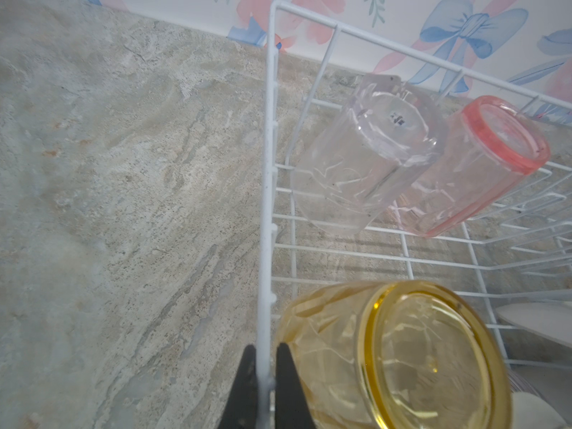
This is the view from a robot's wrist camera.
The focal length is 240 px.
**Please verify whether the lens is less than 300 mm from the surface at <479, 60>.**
No

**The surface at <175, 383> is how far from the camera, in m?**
From the viewpoint of this photo, the surface at <175, 383> is 0.155 m away.

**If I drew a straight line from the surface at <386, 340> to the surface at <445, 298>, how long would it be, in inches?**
The surface at <386, 340> and the surface at <445, 298> sit about 1.3 in from each other.

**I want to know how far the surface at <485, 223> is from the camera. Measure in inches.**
Seen from the camera, the surface at <485, 223> lies at a depth of 12.7 in.

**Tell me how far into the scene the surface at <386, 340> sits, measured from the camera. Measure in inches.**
In camera coordinates, the surface at <386, 340> has a depth of 3.8 in.

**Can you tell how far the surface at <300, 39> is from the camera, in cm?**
Along the camera's viewing axis, the surface at <300, 39> is 35.4 cm out.

